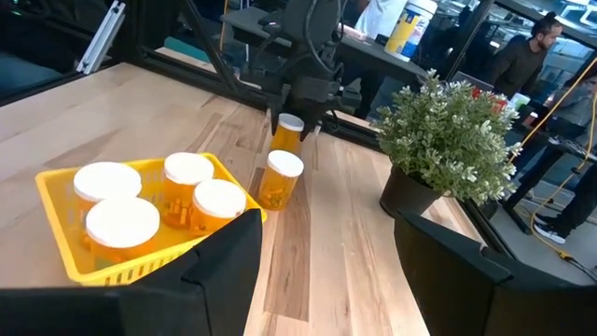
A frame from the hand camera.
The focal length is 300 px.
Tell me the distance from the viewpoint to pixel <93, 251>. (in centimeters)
20.1 cm
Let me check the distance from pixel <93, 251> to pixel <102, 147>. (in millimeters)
214 mm
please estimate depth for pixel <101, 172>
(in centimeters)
24.1 cm
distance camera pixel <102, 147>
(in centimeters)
36.7 cm
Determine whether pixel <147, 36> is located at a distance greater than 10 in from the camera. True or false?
true
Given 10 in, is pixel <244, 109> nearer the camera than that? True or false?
false
